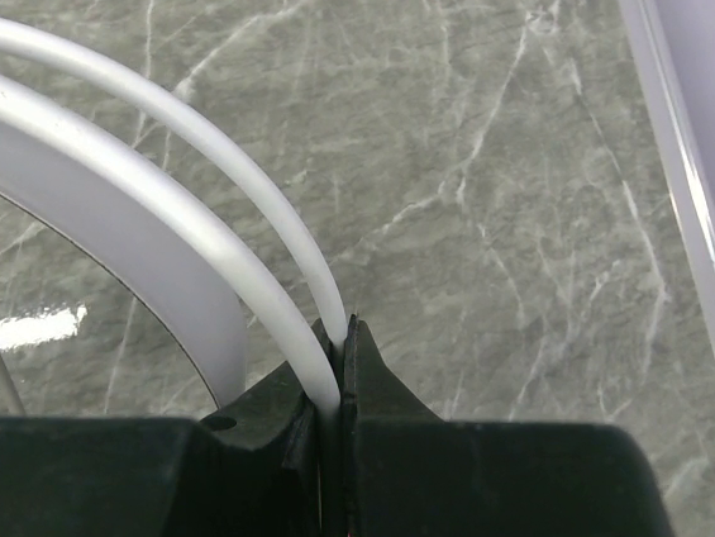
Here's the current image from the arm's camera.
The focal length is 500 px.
Range to pixel (668,432)? A rough figure will do. Reply in plain English.
Answer:
Roughly 38 cm from the viewpoint.
If you stretched a string from pixel (671,492) straight to pixel (668,432), how long would it be? A rough figure will do. Reply in plain English.
Answer:
It's about 4 cm.
For this image, is pixel (711,514) less than 60 cm away from the camera? Write 1 for yes and 0 for no.
Answer:
1
